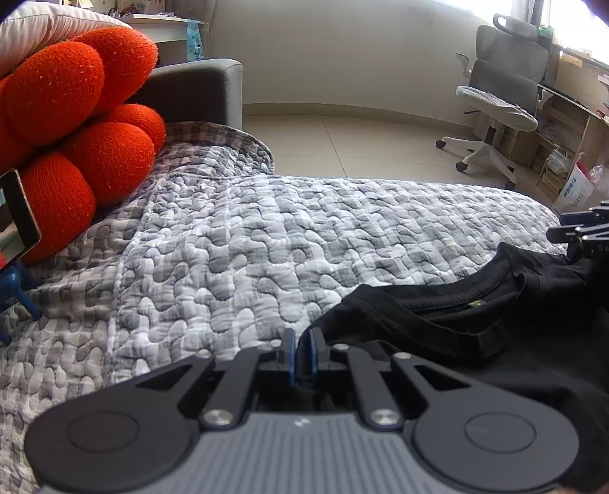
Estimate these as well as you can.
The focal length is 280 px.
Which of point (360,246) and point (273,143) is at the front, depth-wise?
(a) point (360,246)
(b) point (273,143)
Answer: (a) point (360,246)
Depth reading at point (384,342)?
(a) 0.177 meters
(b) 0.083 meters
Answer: (a) 0.177 meters
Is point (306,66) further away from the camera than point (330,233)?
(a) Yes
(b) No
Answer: (a) Yes
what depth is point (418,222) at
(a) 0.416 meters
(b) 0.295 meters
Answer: (b) 0.295 meters
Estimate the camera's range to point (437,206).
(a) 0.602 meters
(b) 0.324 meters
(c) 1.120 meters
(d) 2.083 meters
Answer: (b) 0.324 meters
